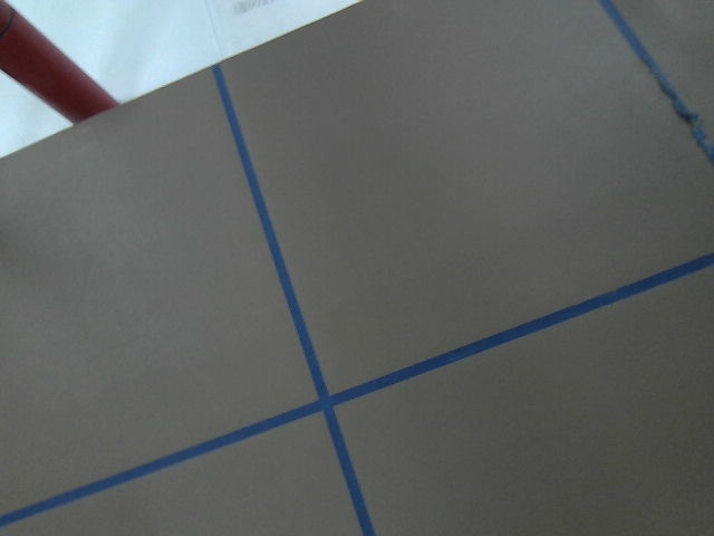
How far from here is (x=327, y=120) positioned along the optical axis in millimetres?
557

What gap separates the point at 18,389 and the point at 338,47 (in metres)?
0.488

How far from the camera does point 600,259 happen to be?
1.509 ft

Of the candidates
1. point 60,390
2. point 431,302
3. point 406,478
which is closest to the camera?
point 406,478

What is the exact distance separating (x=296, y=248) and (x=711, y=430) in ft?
1.266

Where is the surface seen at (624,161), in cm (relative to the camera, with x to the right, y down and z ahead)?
(24.9, -10.3, 48.5)

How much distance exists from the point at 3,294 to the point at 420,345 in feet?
1.443

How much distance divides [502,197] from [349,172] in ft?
0.505

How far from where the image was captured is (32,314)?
539 mm

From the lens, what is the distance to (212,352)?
0.497m

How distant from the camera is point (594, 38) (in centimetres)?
53.2

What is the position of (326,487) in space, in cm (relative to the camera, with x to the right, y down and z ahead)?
(-2.7, 18.3, 44.0)

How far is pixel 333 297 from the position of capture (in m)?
0.493

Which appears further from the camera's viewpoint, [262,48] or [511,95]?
[262,48]

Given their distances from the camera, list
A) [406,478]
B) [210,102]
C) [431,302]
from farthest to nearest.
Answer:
[210,102]
[431,302]
[406,478]

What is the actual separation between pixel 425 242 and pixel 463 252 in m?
0.037

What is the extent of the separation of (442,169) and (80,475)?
45.0 centimetres

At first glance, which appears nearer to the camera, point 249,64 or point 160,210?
point 160,210

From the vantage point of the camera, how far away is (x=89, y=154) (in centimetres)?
59.4

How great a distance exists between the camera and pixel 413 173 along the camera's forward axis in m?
0.520

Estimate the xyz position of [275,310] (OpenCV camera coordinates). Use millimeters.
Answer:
(-79, 38, 498)

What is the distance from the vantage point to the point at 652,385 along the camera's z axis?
1.387 ft

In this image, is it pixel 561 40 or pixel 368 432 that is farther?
pixel 561 40
